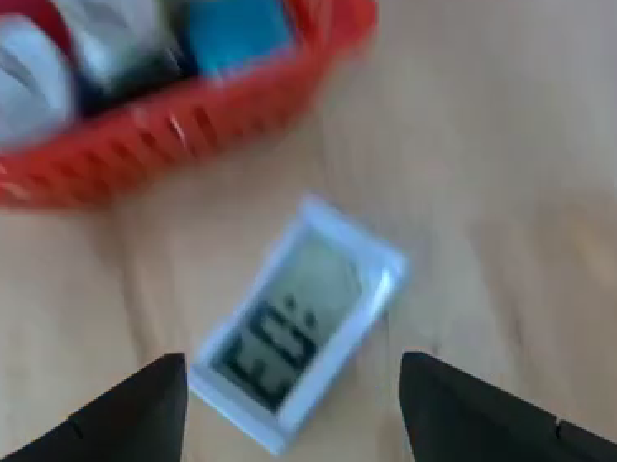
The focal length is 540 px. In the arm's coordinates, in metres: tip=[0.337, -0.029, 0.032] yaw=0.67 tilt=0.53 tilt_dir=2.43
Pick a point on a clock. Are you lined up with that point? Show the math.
Clock: at (296, 325)
Where the gripper would land: (300, 371)
Offset right in the image: about -0.001 m
Offset up in the image: about 0.011 m
Image right, in the arm's axes = (cos(yaw), sin(yaw)) = (cos(0.67), sin(0.67)) = (0.784, 0.621)
Image up, in the arm's axes = (-sin(yaw), cos(yaw)) = (-0.621, 0.784)
Move = offset right * image right + offset up * image up = -0.001 * (0.784, 0.621) + 0.011 * (-0.621, 0.784) = (-0.008, 0.008) m
Target = tip + move = (0.337, -0.029) + (-0.008, 0.008) = (0.329, -0.021) m
Distance to move = sqrt((-0.008)^2 + 0.008^2) = 0.011 m
Lined up (within 0.02 m)? 0.011 < 0.02, so yes
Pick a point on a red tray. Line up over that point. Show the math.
Red tray: at (111, 133)
Where the gripper would land: (300, 371)
Offset right in the image: about -0.036 m
Offset up in the image: about 0.046 m
Image right, in the arm's axes = (cos(yaw), sin(yaw)) = (cos(0.67), sin(0.67)) = (0.784, 0.621)
Image up, in the arm's axes = (-sin(yaw), cos(yaw)) = (-0.621, 0.784)
Move = offset right * image right + offset up * image up = -0.036 * (0.784, 0.621) + 0.046 * (-0.621, 0.784) = (-0.057, 0.014) m
Target = tip + move = (0.337, -0.029) + (-0.057, 0.014) = (0.280, -0.015) m
Distance to move = sqrt((-0.057)^2 + 0.014^2) = 0.059 m
Lined up already (within 0.02 m)? 0.059 >= 0.02, so no
